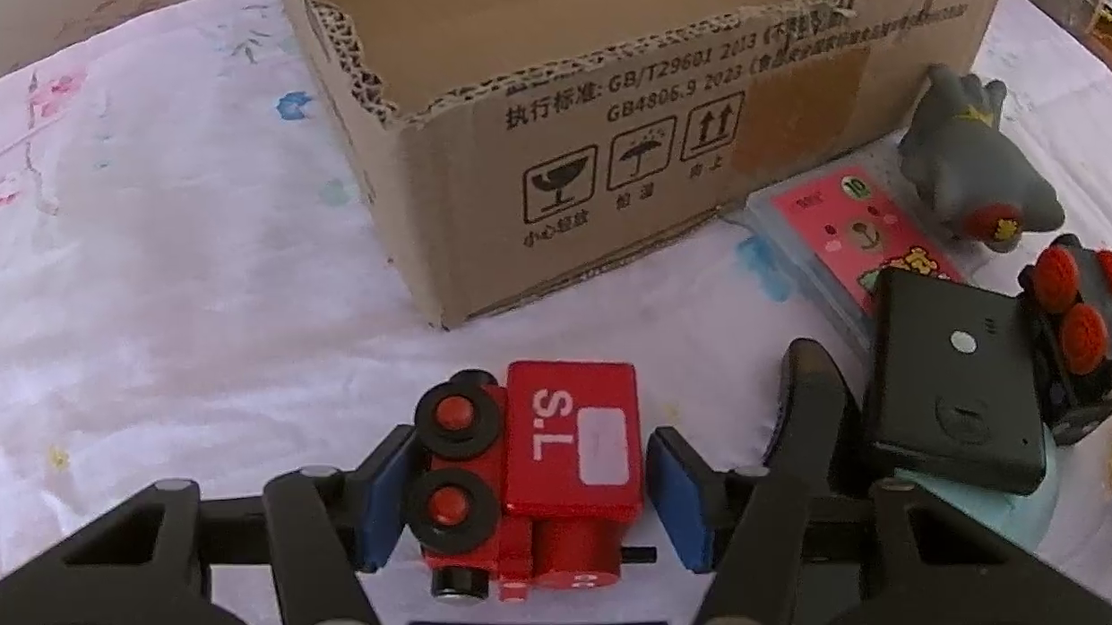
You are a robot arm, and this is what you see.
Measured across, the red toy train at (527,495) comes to 5 cm.
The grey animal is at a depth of 18 cm.
